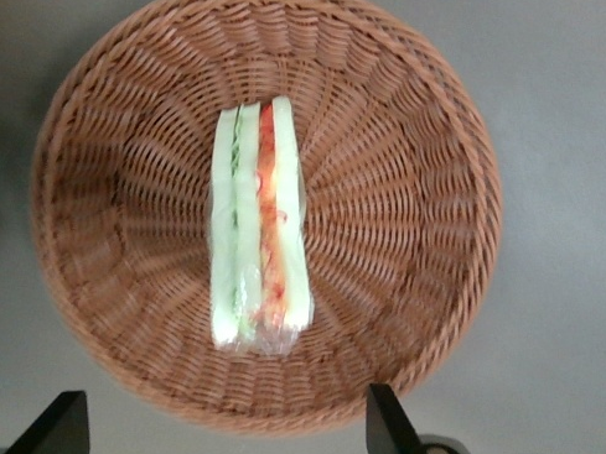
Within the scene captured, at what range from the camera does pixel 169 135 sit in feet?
1.07

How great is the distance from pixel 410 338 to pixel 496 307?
8.4cm

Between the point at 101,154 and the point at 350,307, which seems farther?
the point at 350,307

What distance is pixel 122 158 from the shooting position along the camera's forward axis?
0.33 m

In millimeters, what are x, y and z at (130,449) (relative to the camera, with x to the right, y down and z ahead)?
(-146, 189, 403)

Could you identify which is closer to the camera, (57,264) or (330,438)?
(57,264)

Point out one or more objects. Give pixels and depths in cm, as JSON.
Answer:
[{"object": "basket", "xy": [394, 233], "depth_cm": 34.0}, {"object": "sandwich", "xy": [260, 225], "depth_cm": 25.5}]

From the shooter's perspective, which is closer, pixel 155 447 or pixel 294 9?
pixel 294 9

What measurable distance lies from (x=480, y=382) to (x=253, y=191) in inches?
9.95

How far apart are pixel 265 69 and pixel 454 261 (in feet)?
0.58

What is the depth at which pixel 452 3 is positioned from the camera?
1.040 feet

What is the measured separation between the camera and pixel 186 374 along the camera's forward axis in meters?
0.34

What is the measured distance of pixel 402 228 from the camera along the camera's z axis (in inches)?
13.45

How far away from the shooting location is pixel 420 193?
337 millimetres

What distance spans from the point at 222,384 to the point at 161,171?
6.26 inches

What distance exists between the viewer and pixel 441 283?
0.33m

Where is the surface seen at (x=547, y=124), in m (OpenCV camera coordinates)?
(0.170, -0.072, 0.335)

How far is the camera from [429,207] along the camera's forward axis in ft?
1.10
